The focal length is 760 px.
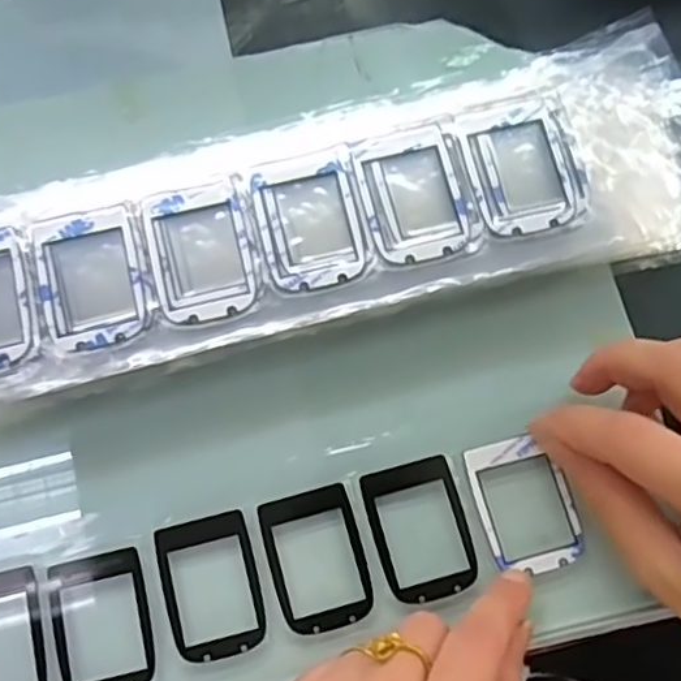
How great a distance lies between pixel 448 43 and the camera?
1.163ft

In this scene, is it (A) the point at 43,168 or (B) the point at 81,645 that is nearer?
(B) the point at 81,645

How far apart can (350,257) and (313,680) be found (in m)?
0.15

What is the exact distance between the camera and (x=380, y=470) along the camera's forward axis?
0.30m

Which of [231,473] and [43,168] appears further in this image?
[43,168]

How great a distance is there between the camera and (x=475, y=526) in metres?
0.30

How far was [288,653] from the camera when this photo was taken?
0.29 meters

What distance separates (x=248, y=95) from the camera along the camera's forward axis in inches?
13.80

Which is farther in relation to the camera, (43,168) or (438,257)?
(43,168)

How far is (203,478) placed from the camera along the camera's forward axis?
299mm

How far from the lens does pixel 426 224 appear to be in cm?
28.2

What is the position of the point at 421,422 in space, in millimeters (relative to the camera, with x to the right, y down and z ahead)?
(32, 33, 305)

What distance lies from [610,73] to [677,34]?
127 mm

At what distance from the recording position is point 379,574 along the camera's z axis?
0.29 meters

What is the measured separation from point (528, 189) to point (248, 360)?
125 millimetres

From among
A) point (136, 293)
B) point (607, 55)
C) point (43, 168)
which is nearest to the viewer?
point (136, 293)

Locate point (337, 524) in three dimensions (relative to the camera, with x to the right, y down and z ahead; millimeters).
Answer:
(-1, 71, 297)

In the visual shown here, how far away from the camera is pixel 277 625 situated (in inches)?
11.36

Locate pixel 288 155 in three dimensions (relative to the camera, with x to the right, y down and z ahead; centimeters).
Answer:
(-2.0, -7.0, 28.9)

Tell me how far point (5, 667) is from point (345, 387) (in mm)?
165

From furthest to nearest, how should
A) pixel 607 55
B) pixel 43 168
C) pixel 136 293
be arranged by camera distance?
pixel 43 168, pixel 607 55, pixel 136 293

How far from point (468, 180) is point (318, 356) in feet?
0.29

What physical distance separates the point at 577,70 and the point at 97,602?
0.28m
